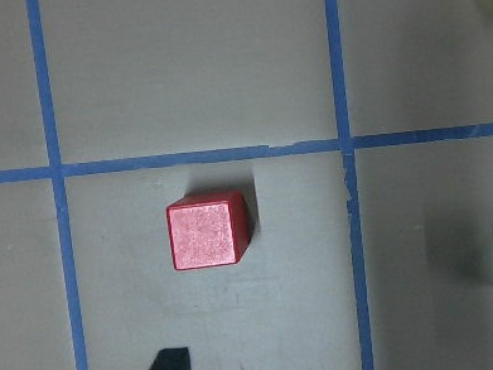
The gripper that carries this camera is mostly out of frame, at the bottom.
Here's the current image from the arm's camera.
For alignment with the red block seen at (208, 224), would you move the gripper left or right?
left
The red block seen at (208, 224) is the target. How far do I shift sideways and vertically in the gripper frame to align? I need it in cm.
10 to the left, 3 down
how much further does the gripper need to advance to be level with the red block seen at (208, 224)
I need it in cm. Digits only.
28
